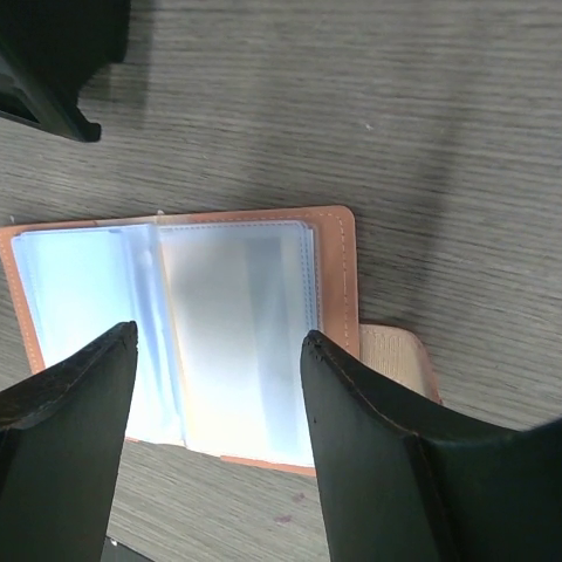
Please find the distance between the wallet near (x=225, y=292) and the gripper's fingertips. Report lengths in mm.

25 mm

